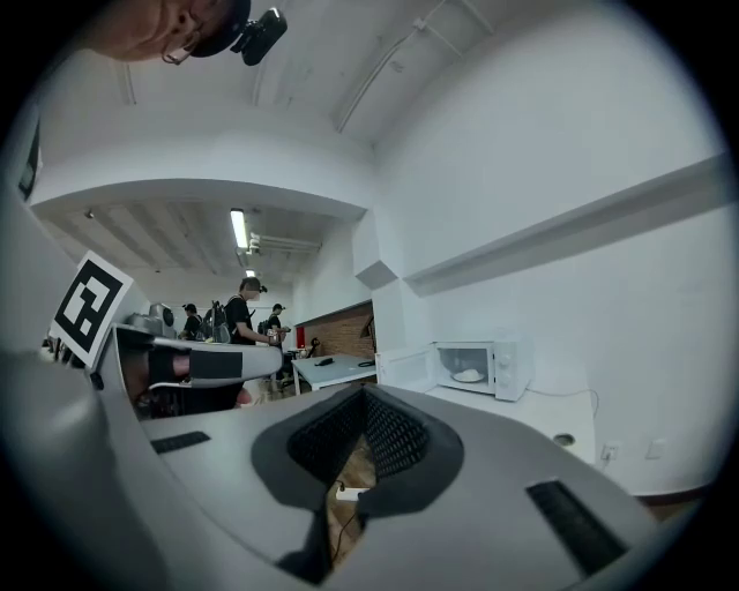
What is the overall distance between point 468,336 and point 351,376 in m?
0.977

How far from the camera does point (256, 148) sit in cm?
101.7

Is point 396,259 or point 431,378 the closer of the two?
point 431,378

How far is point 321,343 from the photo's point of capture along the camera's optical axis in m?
3.552

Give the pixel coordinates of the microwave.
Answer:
(476, 367)

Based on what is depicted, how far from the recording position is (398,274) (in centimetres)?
132.7

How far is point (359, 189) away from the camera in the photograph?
4.735ft

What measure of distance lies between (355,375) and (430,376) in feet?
2.553

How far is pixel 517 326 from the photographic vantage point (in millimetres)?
754

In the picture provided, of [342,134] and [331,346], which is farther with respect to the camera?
[331,346]

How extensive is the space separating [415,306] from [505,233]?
2.643 ft

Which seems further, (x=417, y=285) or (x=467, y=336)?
(x=417, y=285)

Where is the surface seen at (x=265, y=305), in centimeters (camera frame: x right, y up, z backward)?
(-352.5, -34.3, -544.1)

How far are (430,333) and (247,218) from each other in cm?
325.8

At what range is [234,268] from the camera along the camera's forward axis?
4.996m

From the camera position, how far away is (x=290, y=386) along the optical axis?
11.108 feet

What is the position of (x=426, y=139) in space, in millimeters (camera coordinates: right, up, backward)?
(454, 1221, -1056)

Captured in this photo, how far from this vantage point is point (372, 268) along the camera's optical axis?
1.390 meters
